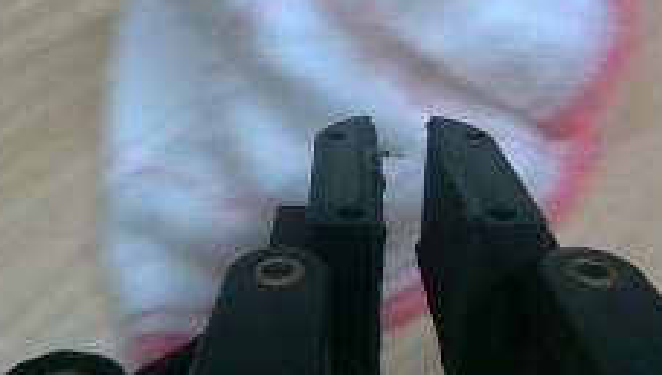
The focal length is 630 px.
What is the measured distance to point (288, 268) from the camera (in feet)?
0.24

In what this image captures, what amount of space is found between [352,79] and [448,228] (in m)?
0.06

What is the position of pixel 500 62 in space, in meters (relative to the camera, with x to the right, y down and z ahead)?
(0.039, -0.028, 0.141)

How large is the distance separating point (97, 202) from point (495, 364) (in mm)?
115

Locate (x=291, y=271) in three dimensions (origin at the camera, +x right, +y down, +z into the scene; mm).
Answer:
(-4, 9, 71)

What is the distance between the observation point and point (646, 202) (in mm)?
156

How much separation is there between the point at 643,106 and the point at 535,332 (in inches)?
4.83

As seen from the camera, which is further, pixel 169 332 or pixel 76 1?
pixel 76 1

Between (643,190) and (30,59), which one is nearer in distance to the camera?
(643,190)

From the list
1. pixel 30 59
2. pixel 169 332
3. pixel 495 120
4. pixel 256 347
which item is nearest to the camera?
pixel 256 347

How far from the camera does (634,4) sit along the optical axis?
189 millimetres

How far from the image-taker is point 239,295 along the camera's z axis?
6.8 centimetres

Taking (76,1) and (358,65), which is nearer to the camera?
(358,65)

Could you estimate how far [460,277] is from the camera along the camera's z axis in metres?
0.08

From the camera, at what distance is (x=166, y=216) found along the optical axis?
0.13 metres

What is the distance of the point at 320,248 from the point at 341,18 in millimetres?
75

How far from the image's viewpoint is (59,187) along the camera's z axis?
0.16 metres

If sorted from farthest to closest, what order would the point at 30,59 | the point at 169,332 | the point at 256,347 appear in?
the point at 30,59
the point at 169,332
the point at 256,347

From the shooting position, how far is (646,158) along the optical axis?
0.16 m

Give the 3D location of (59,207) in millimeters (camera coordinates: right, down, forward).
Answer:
(-68, 5, 159)

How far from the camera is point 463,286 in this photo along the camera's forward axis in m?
0.08

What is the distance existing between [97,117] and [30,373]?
0.400 feet
